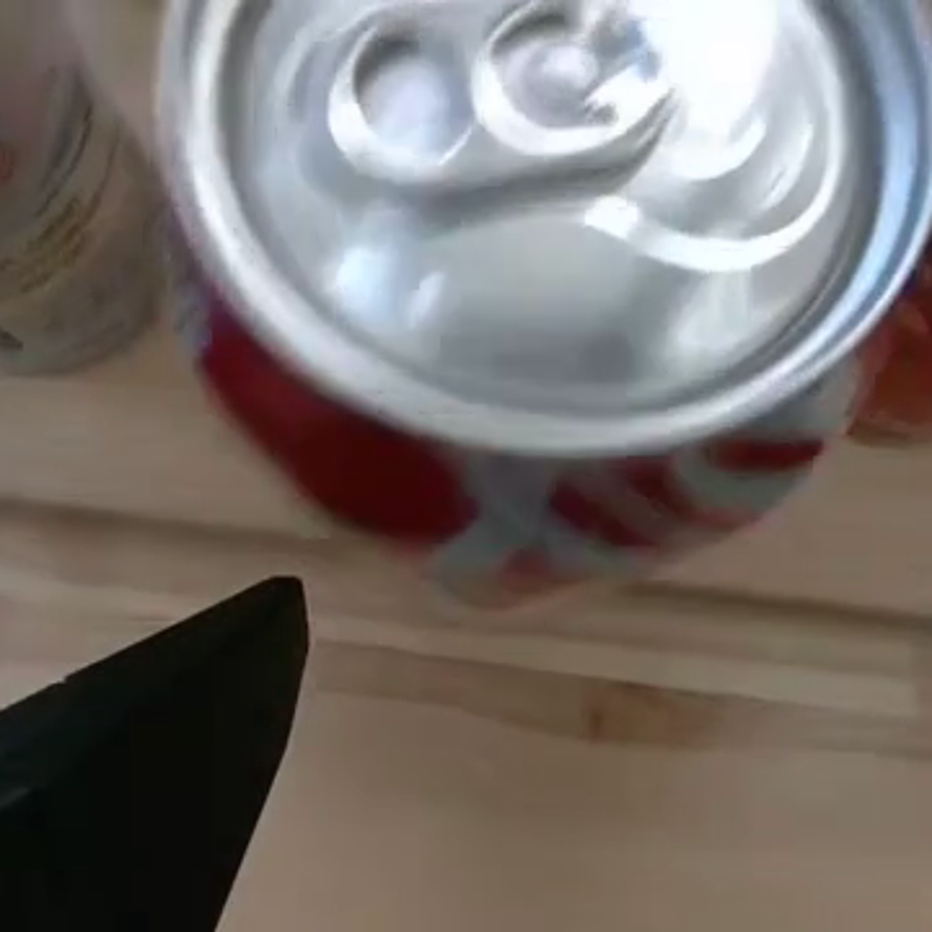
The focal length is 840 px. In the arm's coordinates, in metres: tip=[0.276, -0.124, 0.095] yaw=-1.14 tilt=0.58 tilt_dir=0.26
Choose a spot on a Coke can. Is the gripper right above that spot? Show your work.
Coke can: at (557, 210)
Where the gripper would land: (544, 641)
Error right in the picture ~ -0.014 m
Error up in the picture ~ 0.032 m
Picture right, in the arm's axes = (cos(yaw), sin(yaw)) = (cos(-1.14), sin(-1.14)) = (0.418, -0.909)
Picture up, in the arm's axes = (-sin(yaw), cos(yaw)) = (0.909, 0.418)
Move = error right * picture right + error up * picture up = -0.014 * (0.418, -0.909) + 0.032 * (0.909, 0.418) = (0.023, 0.026) m
Target = tip + move = (0.276, -0.124) + (0.023, 0.026) = (0.299, -0.098) m
Distance to move = sqrt(0.023**2 + 0.026**2) = 0.035 m
Lined up (within 0.02 m)? 0.035 >= 0.02, so no
